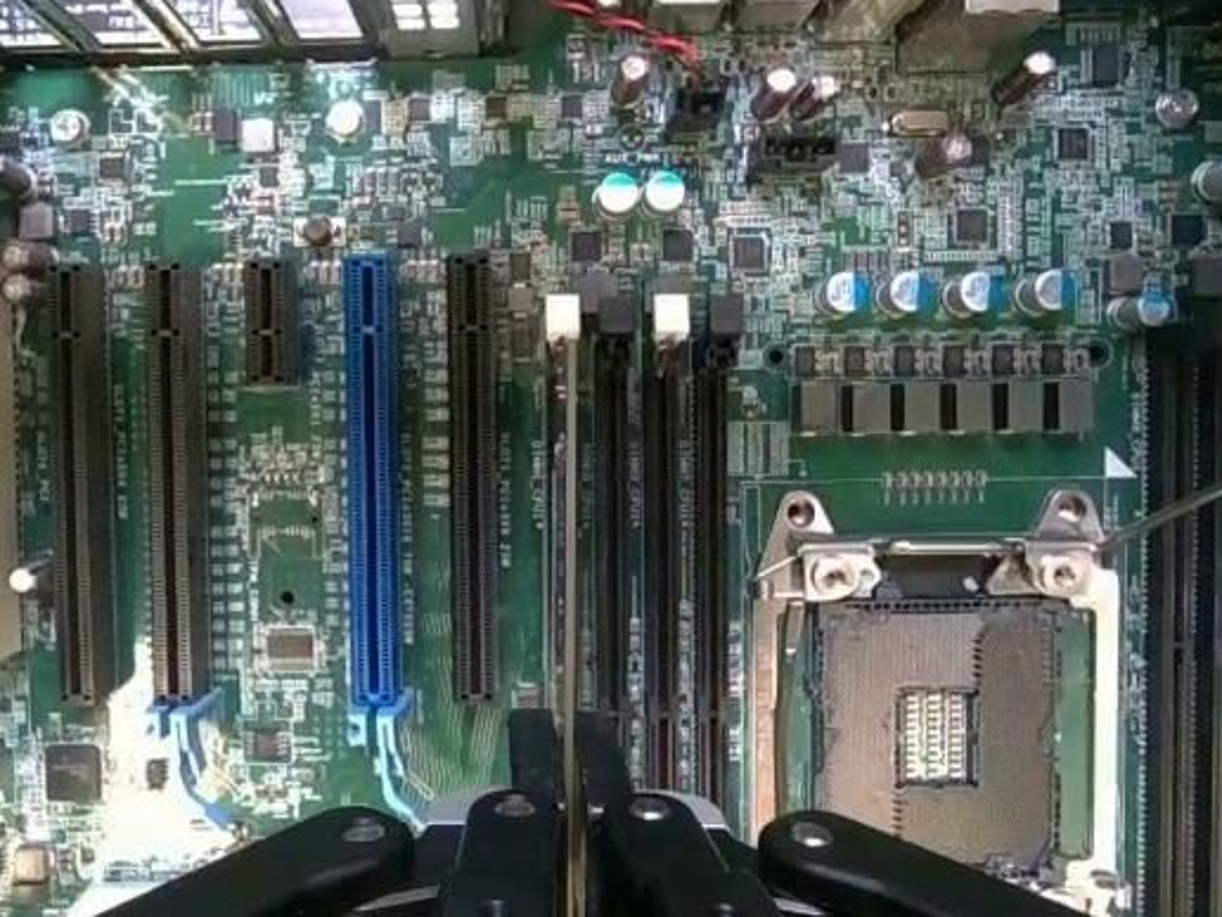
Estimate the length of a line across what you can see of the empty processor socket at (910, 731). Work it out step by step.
Physical size ~ 4.9 cm
Edges: (818, 730), (1053, 734)
Size in the image = sqrt((1053 - 818)**2 + (734 - 730)**2) = 235 px
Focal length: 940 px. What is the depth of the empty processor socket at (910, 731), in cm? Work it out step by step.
Depth = focal length * physical size / size in the image = 940 * 4.9 / 235 = 19.6 cm
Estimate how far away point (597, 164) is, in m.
0.19
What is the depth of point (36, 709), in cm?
19.9
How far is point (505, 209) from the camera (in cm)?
19.3
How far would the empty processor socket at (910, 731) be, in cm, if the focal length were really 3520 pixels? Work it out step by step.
Depth = focal length * physical size / size in the image = 3520 * 4.9 / 235 = 73.4 cm
